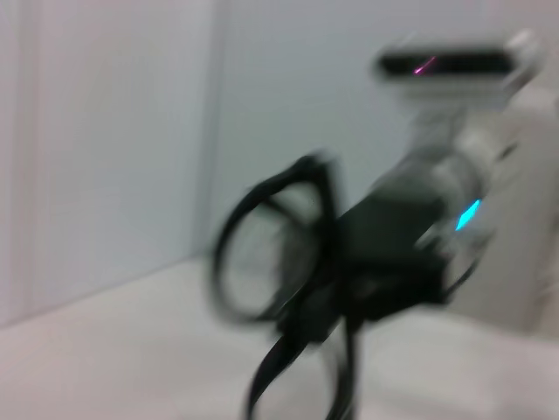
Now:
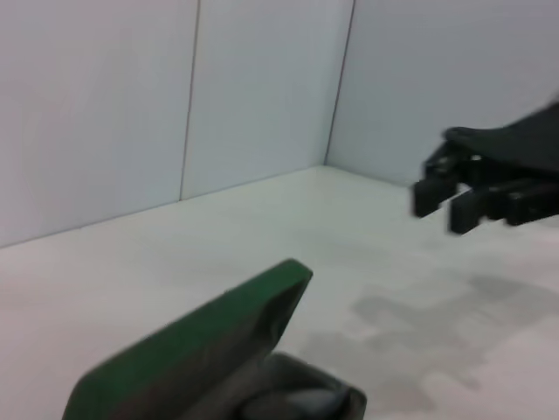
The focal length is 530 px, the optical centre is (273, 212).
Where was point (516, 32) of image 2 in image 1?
[371, 128]
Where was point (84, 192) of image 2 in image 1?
out of view
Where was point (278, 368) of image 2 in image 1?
out of view
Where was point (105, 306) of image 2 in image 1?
out of view
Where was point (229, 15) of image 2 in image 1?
[70, 112]
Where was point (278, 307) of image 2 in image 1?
out of view
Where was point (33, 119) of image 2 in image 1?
out of view
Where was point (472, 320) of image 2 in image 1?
out of view
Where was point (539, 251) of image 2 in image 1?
[410, 347]
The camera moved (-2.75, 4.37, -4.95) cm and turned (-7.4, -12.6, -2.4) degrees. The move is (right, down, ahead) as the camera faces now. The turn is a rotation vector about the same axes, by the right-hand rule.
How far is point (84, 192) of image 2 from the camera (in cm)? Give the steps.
Match in image 1: out of view, so can't triangulate
Depth by eye ≈ 49.1 cm
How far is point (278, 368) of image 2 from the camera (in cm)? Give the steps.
Match in image 1: out of view, so can't triangulate
Depth by eye ≈ 31.1 cm
